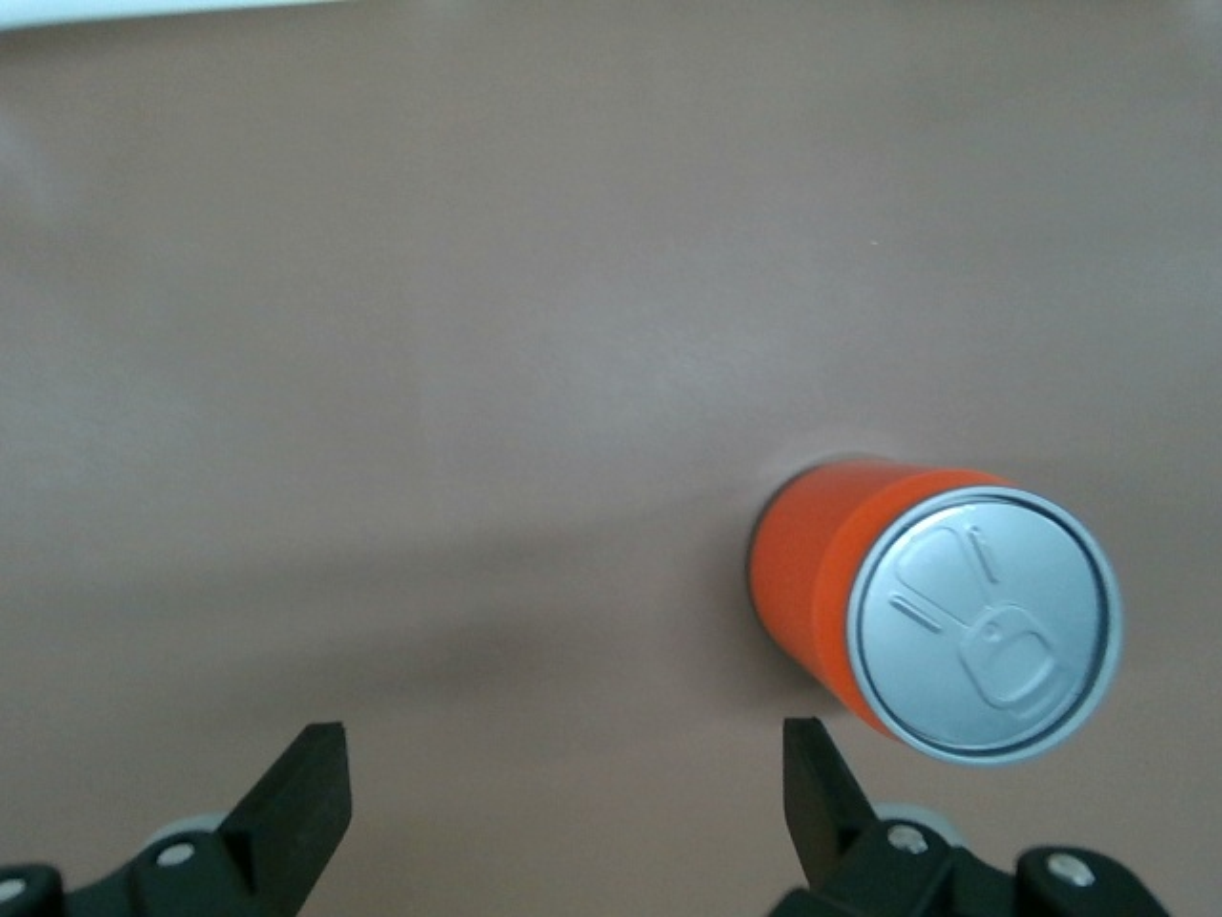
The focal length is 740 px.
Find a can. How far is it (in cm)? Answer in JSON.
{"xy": [944, 597], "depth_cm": 43.3}
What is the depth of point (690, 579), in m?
0.63
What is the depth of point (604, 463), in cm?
61.8
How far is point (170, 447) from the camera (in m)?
0.60
